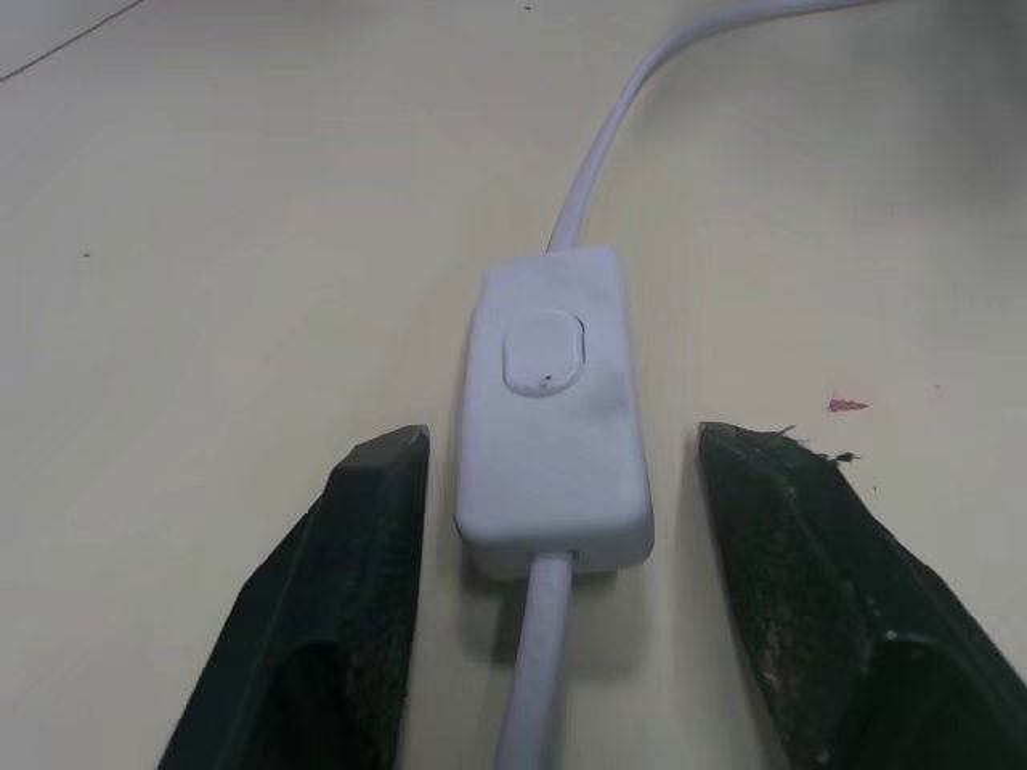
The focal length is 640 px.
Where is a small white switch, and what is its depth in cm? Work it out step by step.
Position in the image: (543, 345)
Opposite edges: (503, 353), (583, 353)
Size in the image = 583 - 503 = 80 px
Real size ~ 1.2 cm
Distance = focal length * real size / size in the image = 640 * 1.2 / 80 = 9.6 cm
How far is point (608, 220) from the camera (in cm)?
14.0
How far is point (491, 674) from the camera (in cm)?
8.8
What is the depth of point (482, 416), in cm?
9.1
